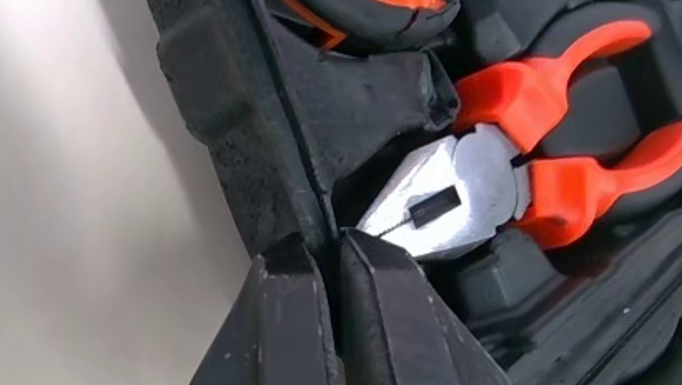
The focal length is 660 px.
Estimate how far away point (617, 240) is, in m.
0.146
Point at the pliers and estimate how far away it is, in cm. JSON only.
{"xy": [461, 185], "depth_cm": 12.2}
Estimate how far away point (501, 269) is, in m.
0.124
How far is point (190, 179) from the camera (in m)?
0.122
